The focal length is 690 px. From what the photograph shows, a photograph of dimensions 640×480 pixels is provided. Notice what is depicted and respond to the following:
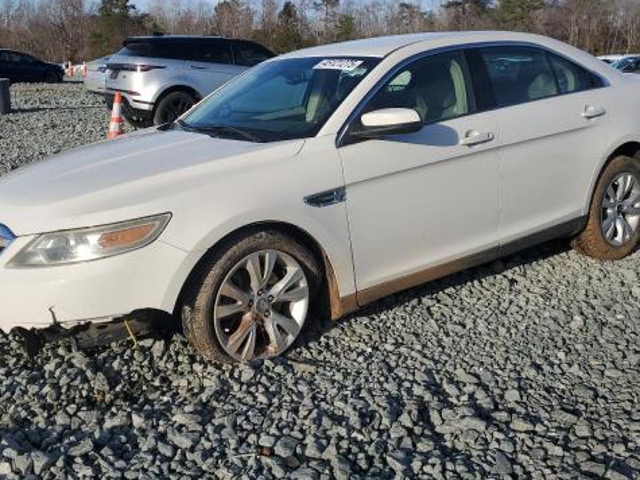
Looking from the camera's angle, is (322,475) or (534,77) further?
(534,77)

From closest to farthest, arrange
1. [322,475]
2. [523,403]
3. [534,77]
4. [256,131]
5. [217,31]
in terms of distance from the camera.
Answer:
1. [322,475]
2. [523,403]
3. [256,131]
4. [534,77]
5. [217,31]

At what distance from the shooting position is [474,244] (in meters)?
4.20

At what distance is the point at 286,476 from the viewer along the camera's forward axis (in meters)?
2.70

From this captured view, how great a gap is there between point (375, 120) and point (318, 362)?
1299 mm

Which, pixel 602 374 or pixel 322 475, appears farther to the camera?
pixel 602 374

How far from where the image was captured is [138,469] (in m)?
2.73

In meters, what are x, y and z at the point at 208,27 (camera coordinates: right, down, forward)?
(-12.37, -23.47, 74.86)

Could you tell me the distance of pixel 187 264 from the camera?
323cm

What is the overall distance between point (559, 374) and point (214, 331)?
1.73 m

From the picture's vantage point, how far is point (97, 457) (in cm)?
280

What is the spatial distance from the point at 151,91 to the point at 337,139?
7.94 metres

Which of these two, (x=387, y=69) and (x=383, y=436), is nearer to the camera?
(x=383, y=436)

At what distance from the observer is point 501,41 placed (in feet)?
14.9

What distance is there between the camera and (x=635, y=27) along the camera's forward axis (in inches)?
2509

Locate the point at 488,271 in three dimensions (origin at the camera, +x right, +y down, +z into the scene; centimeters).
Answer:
(118, 22, 489)

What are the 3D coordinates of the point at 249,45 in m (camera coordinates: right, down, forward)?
(-1.30, -3.60, 12.56)

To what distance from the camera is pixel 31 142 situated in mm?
10774

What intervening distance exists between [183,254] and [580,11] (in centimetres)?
6887

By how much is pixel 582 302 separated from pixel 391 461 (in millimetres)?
2159

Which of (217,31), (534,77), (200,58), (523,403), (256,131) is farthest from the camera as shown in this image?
(217,31)

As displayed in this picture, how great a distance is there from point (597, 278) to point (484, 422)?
216 centimetres

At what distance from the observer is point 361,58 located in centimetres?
410
